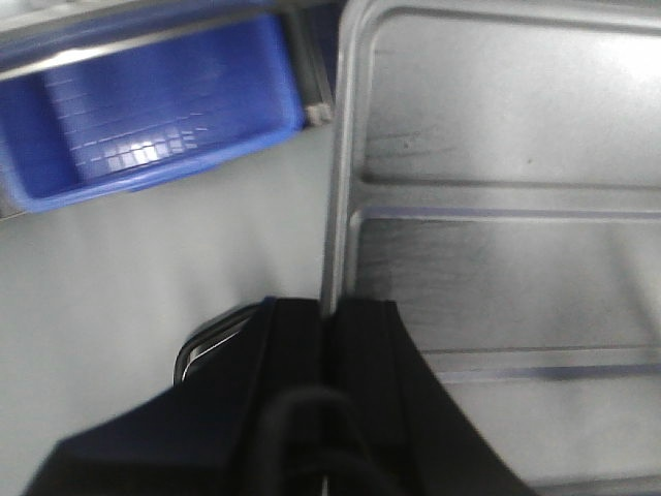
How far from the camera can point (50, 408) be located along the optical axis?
88.2 cm

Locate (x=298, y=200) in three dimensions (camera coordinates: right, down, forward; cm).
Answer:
(-3.8, -4.8, 99.2)

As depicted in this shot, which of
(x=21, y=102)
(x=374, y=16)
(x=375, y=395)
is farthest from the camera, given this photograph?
(x=21, y=102)

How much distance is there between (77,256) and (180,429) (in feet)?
3.25

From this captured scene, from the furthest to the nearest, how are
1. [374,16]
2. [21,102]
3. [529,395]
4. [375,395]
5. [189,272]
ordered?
1. [189,272]
2. [21,102]
3. [529,395]
4. [374,16]
5. [375,395]

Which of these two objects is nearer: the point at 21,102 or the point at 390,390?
the point at 390,390

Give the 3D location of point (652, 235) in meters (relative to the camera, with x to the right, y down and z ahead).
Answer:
(0.099, 0.003, 0.153)

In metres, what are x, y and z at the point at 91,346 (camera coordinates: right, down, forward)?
(-0.388, 0.208, 0.878)

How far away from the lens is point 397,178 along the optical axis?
13.4cm

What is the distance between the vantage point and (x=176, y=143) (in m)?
0.85

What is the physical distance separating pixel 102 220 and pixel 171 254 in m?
0.16

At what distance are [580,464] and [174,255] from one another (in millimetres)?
820

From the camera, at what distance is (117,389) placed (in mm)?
889

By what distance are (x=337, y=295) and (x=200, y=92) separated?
2.466ft

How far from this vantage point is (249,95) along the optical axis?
80.9cm

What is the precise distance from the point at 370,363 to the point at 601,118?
0.331 ft

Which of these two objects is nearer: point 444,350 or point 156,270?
point 444,350

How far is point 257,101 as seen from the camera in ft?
2.65

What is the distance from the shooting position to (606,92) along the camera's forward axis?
14.0cm

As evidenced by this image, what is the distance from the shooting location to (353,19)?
4.83 inches

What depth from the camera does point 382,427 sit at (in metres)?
0.08

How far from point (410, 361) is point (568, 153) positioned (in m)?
0.08
